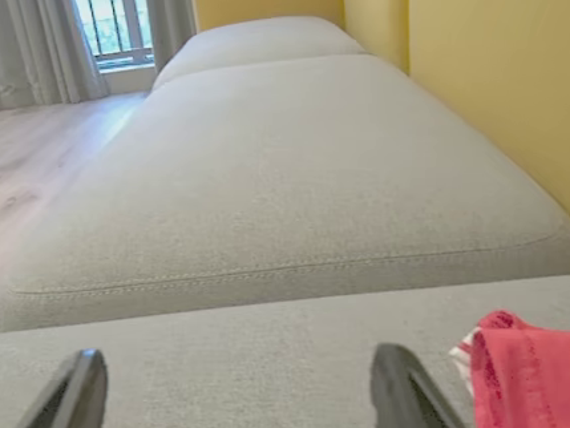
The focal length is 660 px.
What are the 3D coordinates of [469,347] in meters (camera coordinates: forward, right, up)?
(0.295, 0.083, -0.060)

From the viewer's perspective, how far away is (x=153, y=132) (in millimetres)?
984

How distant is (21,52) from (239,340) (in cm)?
361.9

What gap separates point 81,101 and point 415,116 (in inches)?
121.37

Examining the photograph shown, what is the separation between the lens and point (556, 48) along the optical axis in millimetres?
725

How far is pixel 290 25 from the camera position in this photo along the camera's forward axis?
224.7cm

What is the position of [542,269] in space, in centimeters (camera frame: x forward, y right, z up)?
(57.4, 21.8, -4.8)

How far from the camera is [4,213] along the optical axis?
6.231 ft

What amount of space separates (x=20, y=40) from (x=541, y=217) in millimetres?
3489

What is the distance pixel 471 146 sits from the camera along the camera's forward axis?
768 mm

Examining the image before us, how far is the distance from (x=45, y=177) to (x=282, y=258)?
185.3cm

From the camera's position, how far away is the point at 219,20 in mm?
2762

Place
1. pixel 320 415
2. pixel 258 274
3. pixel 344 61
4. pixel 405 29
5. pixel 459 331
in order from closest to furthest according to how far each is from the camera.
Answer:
pixel 320 415, pixel 459 331, pixel 258 274, pixel 344 61, pixel 405 29

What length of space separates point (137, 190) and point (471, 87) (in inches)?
22.58

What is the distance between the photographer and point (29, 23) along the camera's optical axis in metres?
3.537

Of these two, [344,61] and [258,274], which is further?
[344,61]

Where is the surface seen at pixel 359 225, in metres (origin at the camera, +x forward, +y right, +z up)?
(0.592, 0.065, -0.011)

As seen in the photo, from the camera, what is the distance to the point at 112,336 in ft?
1.273

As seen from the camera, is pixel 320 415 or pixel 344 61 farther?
pixel 344 61

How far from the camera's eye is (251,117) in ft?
3.178

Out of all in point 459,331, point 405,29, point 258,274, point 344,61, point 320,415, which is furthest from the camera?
point 405,29

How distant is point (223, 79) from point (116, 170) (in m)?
0.583
